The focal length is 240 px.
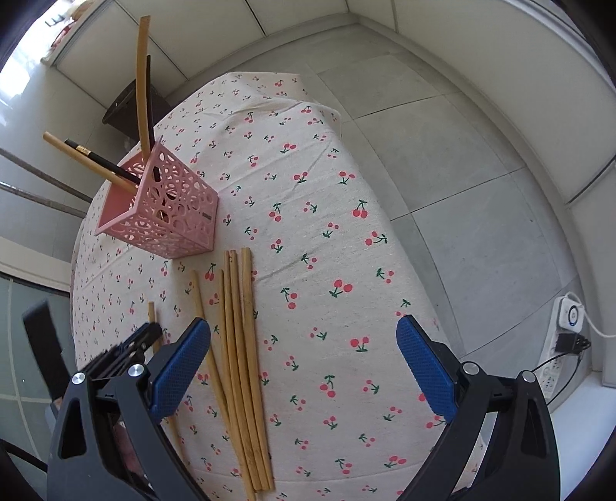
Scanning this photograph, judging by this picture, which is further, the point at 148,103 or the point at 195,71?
the point at 195,71

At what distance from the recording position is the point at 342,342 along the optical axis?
0.17 meters

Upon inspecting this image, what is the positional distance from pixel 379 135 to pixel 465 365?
1.847ft

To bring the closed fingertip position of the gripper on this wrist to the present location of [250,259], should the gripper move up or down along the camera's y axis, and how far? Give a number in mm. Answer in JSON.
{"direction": "up", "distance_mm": 32}

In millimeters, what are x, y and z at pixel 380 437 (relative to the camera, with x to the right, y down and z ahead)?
(59, 141, 136)

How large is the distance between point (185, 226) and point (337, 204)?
0.13m

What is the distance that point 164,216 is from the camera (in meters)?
0.17

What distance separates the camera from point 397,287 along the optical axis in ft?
0.54

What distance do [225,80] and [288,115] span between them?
0.19 metres

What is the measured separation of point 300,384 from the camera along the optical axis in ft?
0.55

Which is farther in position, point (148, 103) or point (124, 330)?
point (124, 330)

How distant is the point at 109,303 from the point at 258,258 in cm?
28.2

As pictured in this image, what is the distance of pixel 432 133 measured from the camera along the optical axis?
46.3 centimetres

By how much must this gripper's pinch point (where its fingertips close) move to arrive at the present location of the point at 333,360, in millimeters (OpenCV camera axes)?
(21, 43, 37)

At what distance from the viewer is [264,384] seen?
6.97 inches

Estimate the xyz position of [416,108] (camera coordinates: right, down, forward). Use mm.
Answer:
(301, -390, 493)

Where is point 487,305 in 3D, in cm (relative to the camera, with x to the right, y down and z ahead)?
(34.9, 9.5, 34.3)

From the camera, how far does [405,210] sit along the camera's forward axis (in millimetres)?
441

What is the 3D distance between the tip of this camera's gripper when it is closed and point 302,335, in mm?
56

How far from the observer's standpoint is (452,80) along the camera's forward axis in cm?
46.6

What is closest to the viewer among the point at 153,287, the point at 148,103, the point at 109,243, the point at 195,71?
the point at 148,103

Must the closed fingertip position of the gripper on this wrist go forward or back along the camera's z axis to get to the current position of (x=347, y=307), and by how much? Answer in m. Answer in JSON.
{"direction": "forward", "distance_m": 0.045}

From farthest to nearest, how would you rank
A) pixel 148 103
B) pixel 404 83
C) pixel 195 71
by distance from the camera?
pixel 195 71 > pixel 404 83 > pixel 148 103

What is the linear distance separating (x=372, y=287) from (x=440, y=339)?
0.223 feet

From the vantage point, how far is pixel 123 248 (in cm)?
28.9

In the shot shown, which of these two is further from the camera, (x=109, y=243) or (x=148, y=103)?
(x=109, y=243)

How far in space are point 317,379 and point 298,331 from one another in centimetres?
4.1
